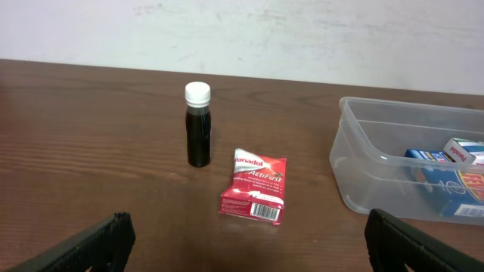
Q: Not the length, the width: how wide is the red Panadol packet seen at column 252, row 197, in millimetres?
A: 59 millimetres
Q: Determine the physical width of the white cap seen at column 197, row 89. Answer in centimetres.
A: 2.8 centimetres
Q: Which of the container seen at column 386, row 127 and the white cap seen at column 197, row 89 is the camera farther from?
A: the container
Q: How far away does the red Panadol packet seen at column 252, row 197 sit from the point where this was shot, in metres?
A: 0.267 metres
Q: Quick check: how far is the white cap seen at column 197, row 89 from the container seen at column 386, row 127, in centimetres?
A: 25.7 centimetres
